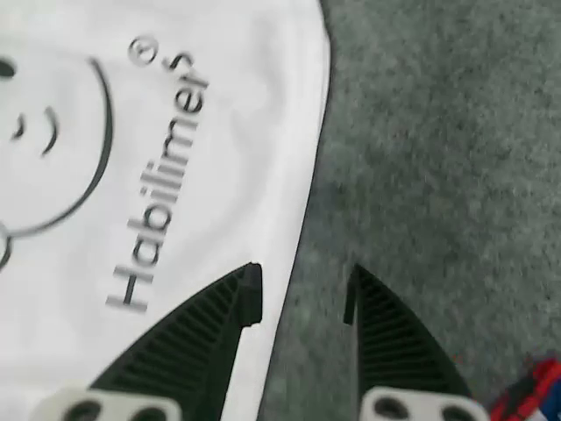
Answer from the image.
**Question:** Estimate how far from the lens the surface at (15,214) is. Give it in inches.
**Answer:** 7.0 inches

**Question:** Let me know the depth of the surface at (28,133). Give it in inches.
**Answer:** 7.0 inches

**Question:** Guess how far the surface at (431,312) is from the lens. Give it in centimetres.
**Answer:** 21.3 centimetres

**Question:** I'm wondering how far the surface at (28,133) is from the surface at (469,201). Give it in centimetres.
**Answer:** 22.0 centimetres

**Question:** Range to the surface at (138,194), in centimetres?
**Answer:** 18.7 centimetres

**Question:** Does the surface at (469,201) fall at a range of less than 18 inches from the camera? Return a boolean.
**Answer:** True

